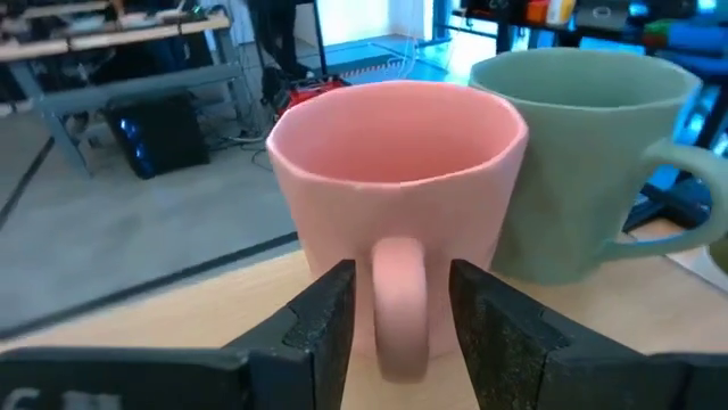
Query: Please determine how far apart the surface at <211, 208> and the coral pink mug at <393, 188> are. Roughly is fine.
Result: Approx. 2.1 m.
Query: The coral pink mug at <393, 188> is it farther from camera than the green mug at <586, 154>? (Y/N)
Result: N.
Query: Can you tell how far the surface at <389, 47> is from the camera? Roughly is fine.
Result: Approx. 4.4 m.
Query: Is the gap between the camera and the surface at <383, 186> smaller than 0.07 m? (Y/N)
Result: N.
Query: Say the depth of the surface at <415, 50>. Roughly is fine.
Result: Approx. 4.3 m.
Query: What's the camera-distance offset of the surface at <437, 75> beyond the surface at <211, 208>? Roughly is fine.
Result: Approx. 1.6 m.
